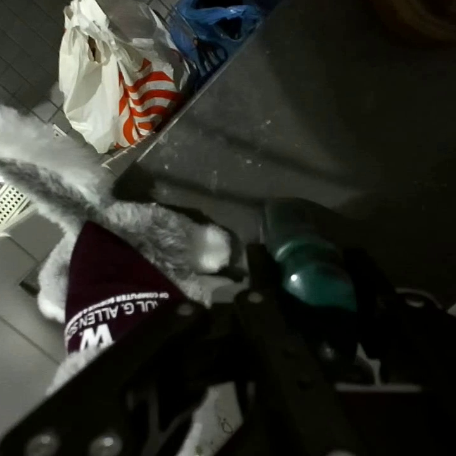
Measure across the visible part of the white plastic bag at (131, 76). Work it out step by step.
Real size ≈ 27.6 cm
Opposite edges: (59, 76), (188, 76)
Size in the image = 188 − 59 = 129 px
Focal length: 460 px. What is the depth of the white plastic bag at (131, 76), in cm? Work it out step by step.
Depth = focal length × real size / size in the image = 460 × 27.6 / 129 = 98.4 cm
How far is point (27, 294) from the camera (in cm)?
29.0
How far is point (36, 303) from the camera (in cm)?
28.9
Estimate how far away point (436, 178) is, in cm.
27.4
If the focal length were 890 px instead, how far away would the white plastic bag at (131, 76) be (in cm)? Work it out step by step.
Depth = focal length × real size / size in the image = 890 × 27.6 / 129 = 190.4 cm
